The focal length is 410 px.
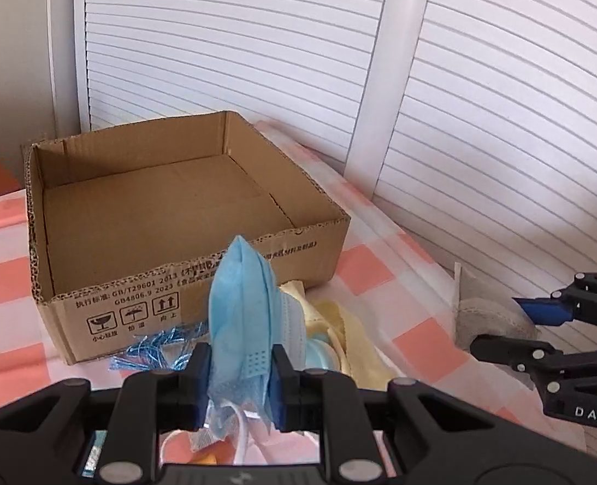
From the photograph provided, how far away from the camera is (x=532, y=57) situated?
357 millimetres

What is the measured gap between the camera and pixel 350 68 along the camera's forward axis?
522 mm

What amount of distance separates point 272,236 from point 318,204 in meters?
0.089

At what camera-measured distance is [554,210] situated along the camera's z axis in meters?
0.421

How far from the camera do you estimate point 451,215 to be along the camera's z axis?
507 millimetres

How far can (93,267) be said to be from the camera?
0.320 metres

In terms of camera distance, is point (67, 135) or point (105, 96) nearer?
point (105, 96)

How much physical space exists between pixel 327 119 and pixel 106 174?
1.055ft

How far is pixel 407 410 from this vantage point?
7.9cm

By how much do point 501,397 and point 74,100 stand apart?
1073mm

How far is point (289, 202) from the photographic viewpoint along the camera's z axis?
0.417 meters

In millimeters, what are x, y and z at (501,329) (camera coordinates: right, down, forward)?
(127, 51, 226)

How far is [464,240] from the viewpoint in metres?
0.511

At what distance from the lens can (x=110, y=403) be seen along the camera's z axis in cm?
8.1

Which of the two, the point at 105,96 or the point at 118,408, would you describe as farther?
the point at 105,96

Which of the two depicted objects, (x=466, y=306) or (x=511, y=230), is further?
(x=511, y=230)

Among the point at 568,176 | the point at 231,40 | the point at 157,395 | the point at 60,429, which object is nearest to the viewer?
the point at 60,429

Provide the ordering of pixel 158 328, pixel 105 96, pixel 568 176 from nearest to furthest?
1. pixel 158 328
2. pixel 568 176
3. pixel 105 96

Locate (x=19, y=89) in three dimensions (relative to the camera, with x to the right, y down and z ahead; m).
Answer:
(-0.646, -0.376, 0.752)

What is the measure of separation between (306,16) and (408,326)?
429mm

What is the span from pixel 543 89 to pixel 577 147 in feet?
0.245

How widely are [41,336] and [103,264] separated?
8.5 centimetres

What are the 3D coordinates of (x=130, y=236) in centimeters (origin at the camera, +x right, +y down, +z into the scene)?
(-15.8, -0.7, 36.3)
